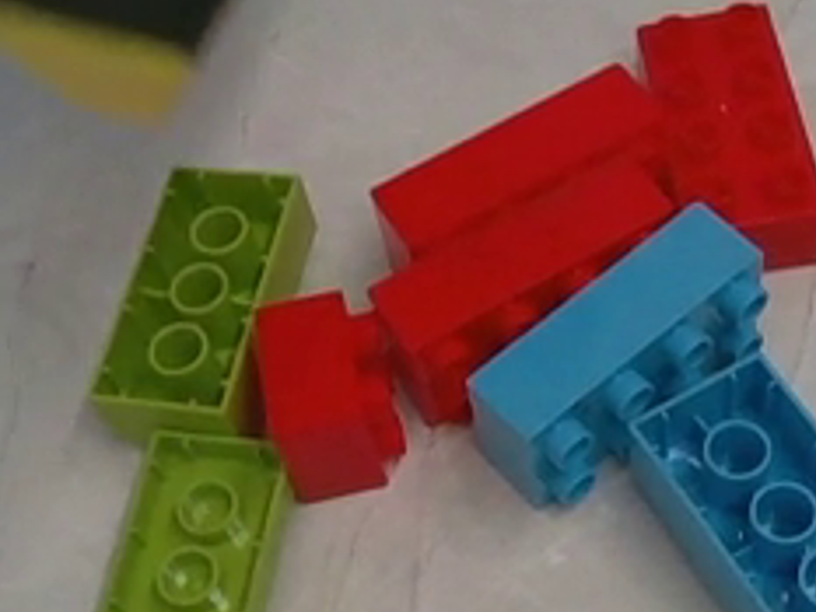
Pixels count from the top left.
Question: Splitting the image down the middle, would the left piece hold more or less of the green lego seen at [197, 554] than the right piece?
Answer: more

Question: Would the light blue brick seen at [674, 312] appear on the left or right if this photo were shown unmirrored?
Answer: right

Question: From the viewpoint of someone standing in front of the camera but facing toward the lens, on which side, left or right, does the light blue brick seen at [674, 312] sit relative to the green lego seen at [197, 554]?
Answer: left

Question: Zoomed in at the bottom of this image and scrolling up, which of the green lego seen at [197, 554] or the light blue brick seen at [674, 312] comes into view first?
Answer: the green lego

